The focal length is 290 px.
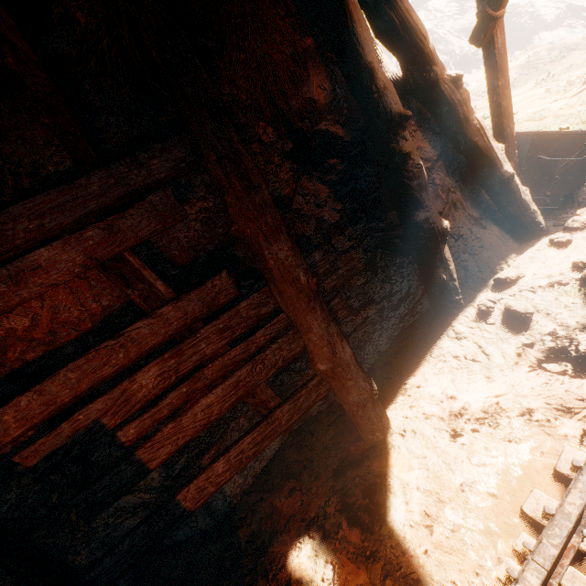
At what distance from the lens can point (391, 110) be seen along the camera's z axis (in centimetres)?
297

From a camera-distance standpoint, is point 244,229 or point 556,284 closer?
point 244,229

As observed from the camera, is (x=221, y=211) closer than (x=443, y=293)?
Yes

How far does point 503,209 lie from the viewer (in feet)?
13.9

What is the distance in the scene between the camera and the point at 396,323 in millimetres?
3959

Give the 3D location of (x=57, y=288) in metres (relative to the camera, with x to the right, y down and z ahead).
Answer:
(-1.71, -0.03, 2.13)

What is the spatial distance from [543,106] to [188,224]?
2001cm

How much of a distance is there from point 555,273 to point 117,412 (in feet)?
15.9

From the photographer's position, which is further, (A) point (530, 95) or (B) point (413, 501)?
(A) point (530, 95)

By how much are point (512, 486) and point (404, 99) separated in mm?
3968

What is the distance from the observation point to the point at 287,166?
3012 millimetres

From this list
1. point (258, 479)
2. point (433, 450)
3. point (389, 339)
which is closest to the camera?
point (433, 450)

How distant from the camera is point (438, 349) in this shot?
140 inches

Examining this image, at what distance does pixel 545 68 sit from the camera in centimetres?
2541

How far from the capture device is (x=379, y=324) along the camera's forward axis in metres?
3.85

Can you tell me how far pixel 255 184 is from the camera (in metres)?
2.10

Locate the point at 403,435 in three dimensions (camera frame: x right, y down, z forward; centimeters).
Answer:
(106, 136, 281)

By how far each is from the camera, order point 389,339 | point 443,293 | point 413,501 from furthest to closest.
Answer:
point 389,339 > point 443,293 > point 413,501

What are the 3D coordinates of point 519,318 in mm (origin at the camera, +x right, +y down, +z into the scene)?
(2585, 287, 3342)

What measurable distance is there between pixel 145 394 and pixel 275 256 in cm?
141

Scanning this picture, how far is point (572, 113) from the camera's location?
10953 mm

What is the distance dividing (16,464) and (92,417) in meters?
0.92

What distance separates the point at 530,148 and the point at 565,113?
10476 millimetres
